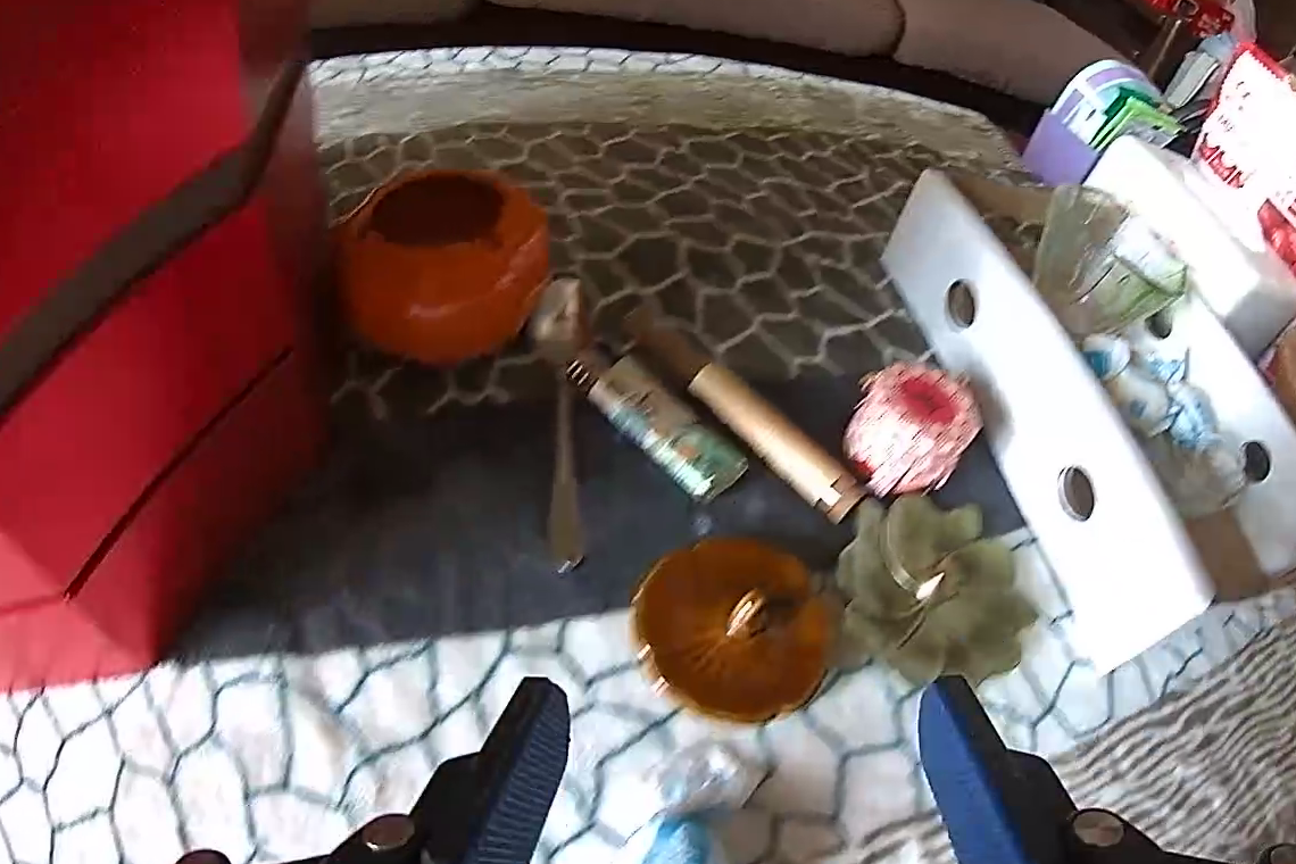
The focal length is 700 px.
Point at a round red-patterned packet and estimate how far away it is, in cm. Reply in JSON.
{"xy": [915, 421], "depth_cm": 25.4}
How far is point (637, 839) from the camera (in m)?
0.174
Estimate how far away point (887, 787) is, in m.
0.216
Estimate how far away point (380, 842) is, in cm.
7.0
